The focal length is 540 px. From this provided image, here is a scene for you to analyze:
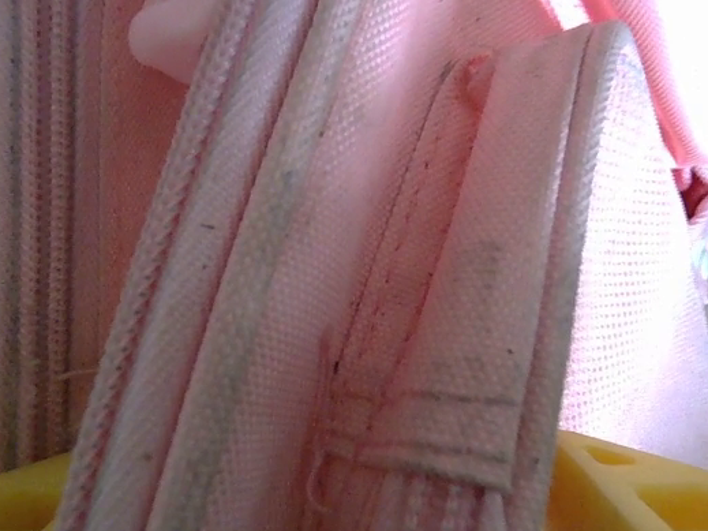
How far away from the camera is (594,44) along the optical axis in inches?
3.50

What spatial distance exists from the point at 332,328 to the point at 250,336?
0.018 meters

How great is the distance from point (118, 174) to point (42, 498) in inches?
2.53

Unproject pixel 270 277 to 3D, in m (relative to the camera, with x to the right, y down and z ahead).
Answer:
(-0.012, 0.002, 0.075)

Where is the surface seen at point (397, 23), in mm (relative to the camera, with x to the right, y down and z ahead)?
(7, -39, 87)

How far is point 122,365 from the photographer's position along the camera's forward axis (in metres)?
0.067

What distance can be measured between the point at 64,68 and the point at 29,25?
1.0 centimetres

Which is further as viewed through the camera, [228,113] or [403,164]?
[403,164]

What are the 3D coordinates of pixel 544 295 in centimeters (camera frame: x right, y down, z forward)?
(2.8, 0.4, 8.0)

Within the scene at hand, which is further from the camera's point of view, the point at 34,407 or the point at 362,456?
the point at 34,407

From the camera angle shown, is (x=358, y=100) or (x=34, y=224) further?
(x=34, y=224)

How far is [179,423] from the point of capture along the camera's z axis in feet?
0.220

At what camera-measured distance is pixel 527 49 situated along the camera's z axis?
95 mm

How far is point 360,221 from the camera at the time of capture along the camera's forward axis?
8.9 centimetres

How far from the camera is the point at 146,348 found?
0.068 metres

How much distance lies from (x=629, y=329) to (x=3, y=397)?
0.135 meters

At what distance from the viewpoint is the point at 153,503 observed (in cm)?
6.2

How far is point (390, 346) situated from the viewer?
0.291 feet

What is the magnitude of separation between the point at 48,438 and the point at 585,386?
110mm

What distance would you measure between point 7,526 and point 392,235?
0.068 m

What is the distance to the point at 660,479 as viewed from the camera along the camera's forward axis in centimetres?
7.3
